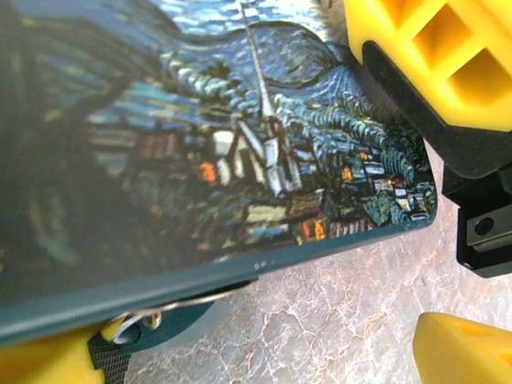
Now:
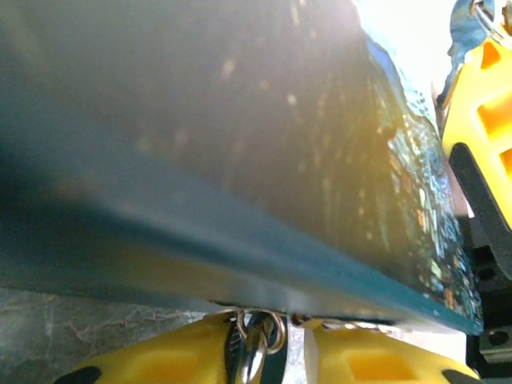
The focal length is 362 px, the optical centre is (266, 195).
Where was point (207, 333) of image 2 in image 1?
on the gripper
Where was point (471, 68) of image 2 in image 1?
out of view
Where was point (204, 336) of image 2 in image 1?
on the gripper
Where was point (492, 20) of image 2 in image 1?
out of view
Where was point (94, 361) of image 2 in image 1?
on the gripper
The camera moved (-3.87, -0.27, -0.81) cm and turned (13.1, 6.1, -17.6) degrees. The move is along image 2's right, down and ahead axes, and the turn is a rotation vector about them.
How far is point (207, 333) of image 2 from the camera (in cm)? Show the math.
Same point in image 1: it moves with the camera, so can't triangulate
Estimated depth ≈ 7.7 cm
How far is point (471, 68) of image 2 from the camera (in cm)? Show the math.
Same point in image 1: out of view, so can't triangulate
Estimated depth ≈ 8.8 cm
